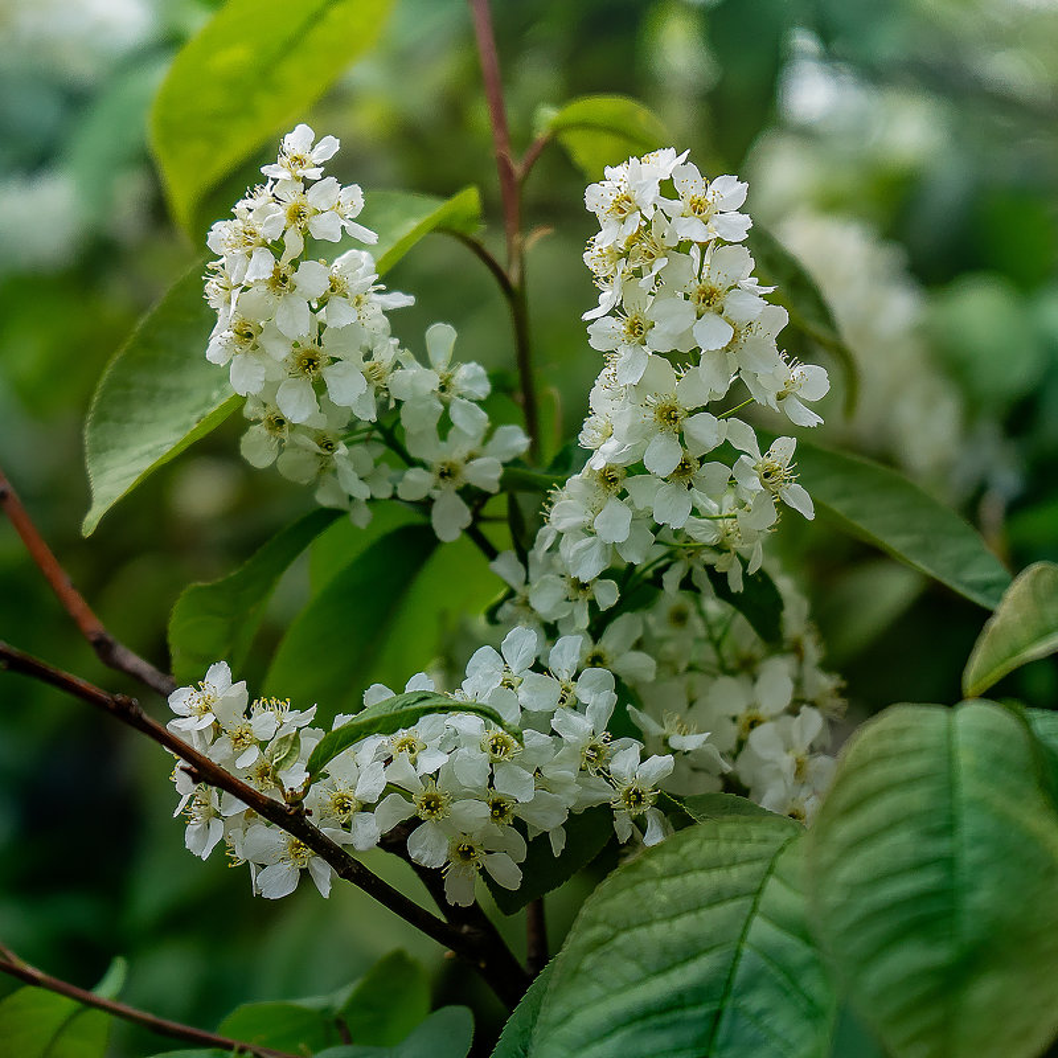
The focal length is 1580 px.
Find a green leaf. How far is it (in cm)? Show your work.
Location: (156, 397)
Opposite edges: (86, 533), (204, 267)
Size in the image = sqrt((204 - 86)^2 + (533 - 267)^2) = 291 px
Real size ≈ 5.5 cm
Distance from the camera = focal length * real size / size in the image = 1580 * 5.5 / 291 = 29.9 cm
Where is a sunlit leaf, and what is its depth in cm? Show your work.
Location: (603, 130)
Opposite edges: (537, 130), (669, 132)
Size in the image = sqrt((669 - 537)^2 + (132 - 130)^2) = 132 px
Real size ≈ 2.9 cm
Distance from the camera = focal length * real size / size in the image = 1580 * 2.9 / 132 = 34.7 cm
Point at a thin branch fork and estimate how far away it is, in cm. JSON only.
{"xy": [273, 811], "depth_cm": 25.0}
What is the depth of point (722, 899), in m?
0.237
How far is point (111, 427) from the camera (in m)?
0.297
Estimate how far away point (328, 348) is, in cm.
27.4
